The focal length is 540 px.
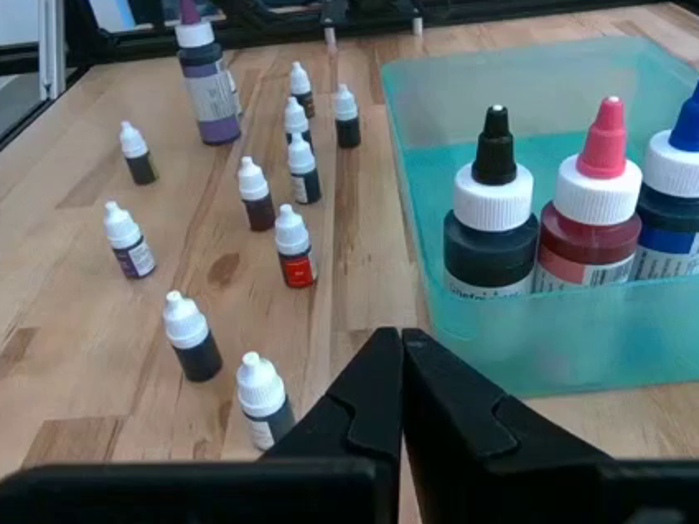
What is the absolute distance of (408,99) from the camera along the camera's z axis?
0.386 meters

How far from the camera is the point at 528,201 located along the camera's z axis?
0.613 ft

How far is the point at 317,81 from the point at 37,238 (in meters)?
0.307

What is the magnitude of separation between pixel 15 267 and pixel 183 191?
120 millimetres

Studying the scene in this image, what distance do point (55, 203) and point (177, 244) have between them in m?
0.132

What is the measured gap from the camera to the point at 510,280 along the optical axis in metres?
0.197

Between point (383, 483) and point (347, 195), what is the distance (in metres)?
0.340

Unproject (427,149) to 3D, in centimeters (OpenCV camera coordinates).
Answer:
(6.0, -8.6, 40.8)

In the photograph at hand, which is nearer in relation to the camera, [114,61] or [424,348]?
[424,348]

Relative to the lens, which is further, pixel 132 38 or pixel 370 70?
pixel 132 38

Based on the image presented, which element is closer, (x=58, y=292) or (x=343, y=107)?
(x=58, y=292)

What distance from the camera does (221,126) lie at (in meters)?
0.443

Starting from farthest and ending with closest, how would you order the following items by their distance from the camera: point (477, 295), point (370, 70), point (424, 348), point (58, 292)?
point (370, 70), point (58, 292), point (477, 295), point (424, 348)

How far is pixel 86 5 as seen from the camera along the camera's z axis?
64.6cm

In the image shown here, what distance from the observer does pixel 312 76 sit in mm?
560

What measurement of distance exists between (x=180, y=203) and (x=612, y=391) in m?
0.299

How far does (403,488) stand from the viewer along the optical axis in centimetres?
20.4

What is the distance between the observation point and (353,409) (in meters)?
0.070

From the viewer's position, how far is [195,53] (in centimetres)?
40.6

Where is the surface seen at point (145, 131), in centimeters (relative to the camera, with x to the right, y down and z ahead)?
(-18.8, -12.1, 49.5)

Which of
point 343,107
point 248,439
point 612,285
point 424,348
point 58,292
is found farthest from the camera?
point 343,107

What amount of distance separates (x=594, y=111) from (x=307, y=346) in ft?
0.928

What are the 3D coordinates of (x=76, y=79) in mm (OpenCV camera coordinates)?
(-327, -218, 640)
